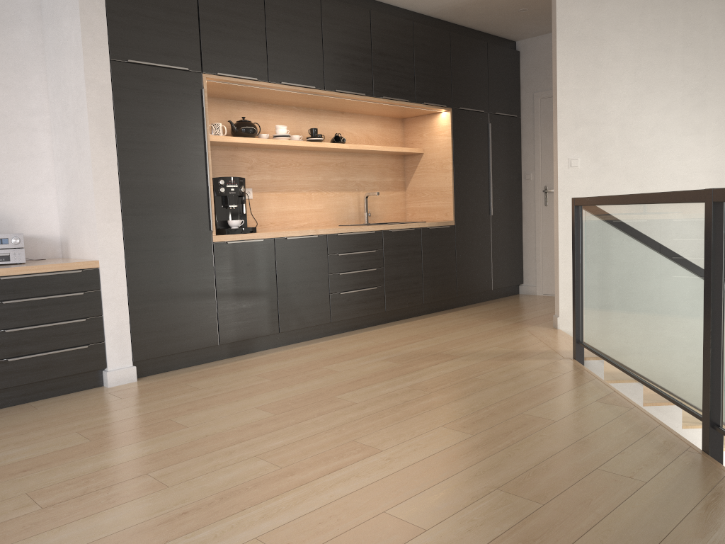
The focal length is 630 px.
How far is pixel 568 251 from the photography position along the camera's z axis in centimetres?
481

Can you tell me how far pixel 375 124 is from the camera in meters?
6.01

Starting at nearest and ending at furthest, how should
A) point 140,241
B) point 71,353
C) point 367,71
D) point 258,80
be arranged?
point 71,353, point 140,241, point 258,80, point 367,71

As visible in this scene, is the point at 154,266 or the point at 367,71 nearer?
the point at 154,266

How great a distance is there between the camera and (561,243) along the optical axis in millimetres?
4804

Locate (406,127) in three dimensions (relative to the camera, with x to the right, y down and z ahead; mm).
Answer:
(434, -1444, 6262)

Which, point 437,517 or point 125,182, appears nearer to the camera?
point 437,517

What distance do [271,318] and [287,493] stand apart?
2.39 m

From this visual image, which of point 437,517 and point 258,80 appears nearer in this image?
point 437,517

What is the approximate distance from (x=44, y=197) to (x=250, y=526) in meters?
2.89

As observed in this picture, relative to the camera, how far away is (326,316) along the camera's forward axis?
16.0 feet

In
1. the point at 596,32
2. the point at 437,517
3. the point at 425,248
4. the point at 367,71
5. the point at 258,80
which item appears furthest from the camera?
the point at 425,248

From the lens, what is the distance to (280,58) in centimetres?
447

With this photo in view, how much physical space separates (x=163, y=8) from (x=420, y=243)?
283 centimetres

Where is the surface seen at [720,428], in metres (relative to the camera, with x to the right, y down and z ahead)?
(1.32, 0.58, 2.32)

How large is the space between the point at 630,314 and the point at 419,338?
188 centimetres

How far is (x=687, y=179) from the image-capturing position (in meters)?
4.75

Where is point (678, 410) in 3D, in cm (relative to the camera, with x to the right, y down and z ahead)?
(200, 88, 398)

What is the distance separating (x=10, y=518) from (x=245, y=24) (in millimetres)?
3332

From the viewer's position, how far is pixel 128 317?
3765 millimetres

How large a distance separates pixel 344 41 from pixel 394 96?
2.20 ft

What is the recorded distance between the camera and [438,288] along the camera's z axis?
583 cm

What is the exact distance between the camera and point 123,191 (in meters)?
3.72
